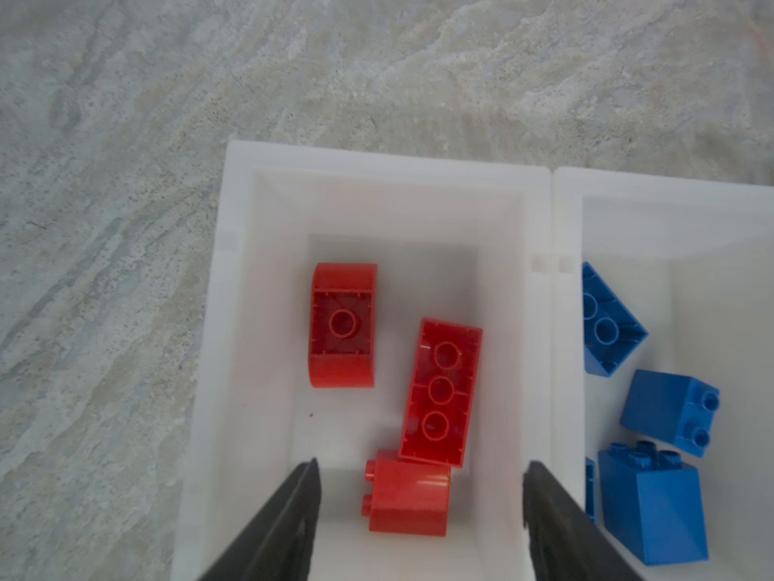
- how wide is the rounded red brick at (x=409, y=494), more than 4 in?
a. Yes
b. No
- b. No
- Compare the depth of the red bin at (x=390, y=158) and the rounded red brick at (x=409, y=494); which is closer to the camera?
a. the rounded red brick
b. the red bin
- b. the red bin
- How far does the blue bin at (x=704, y=188) lie from the point of view of this shot?
a. 2.2 in
b. 1.4 in
c. 5.2 in
d. 3.4 in
- c. 5.2 in
